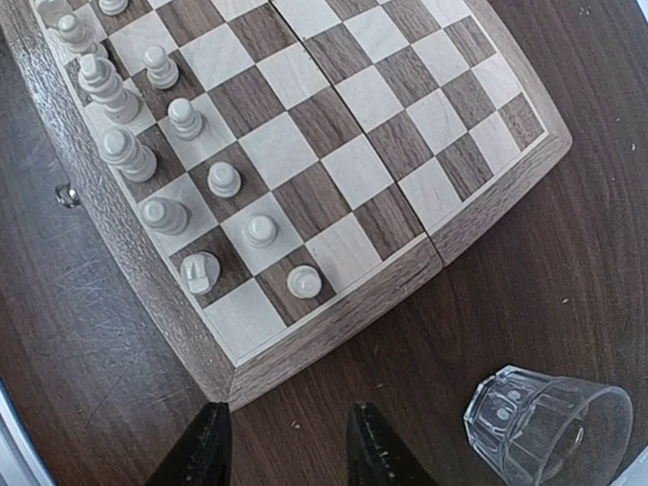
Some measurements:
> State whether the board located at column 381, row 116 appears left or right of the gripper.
Looks like right.
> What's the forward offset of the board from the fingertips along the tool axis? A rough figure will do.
0.14 m.
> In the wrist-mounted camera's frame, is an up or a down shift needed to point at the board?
Up from the camera's view.
